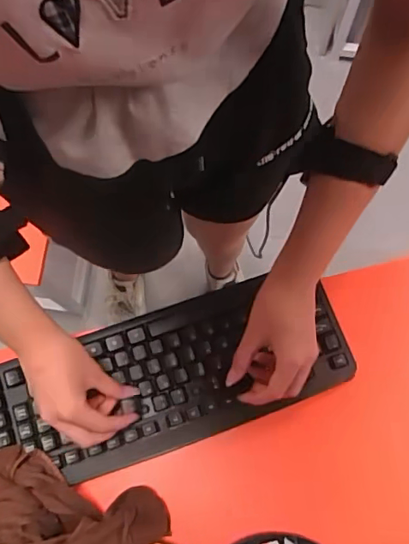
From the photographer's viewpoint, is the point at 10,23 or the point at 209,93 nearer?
the point at 10,23

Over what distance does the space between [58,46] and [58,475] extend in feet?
1.283

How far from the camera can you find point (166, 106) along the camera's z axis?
1.257 ft

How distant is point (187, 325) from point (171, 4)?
0.322 m

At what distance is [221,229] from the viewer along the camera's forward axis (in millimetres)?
806

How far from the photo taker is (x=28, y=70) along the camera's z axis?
0.309 meters

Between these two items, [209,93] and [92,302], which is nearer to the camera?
[209,93]

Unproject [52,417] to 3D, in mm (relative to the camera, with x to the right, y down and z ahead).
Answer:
(-137, 132, 451)

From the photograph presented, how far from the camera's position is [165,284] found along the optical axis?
4.516 feet

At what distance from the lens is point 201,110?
398mm

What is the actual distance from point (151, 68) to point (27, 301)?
0.758 feet

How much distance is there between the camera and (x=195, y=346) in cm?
53.3

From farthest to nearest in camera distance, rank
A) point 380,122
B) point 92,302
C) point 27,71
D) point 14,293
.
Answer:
point 92,302 → point 14,293 → point 380,122 → point 27,71

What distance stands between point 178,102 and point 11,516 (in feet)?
1.279

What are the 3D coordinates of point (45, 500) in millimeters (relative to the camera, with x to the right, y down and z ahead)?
(-155, 222, 480)

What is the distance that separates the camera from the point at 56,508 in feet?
1.575

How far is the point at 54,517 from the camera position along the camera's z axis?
0.478 meters

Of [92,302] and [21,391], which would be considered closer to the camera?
[21,391]

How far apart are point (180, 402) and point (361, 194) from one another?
0.886ft

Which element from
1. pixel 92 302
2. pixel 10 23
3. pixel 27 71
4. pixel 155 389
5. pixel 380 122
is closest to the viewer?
pixel 10 23

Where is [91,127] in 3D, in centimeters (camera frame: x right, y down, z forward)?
(-8.4, -10.7, 39.0)

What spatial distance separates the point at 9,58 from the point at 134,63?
7.1cm

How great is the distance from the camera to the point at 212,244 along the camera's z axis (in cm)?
86.1
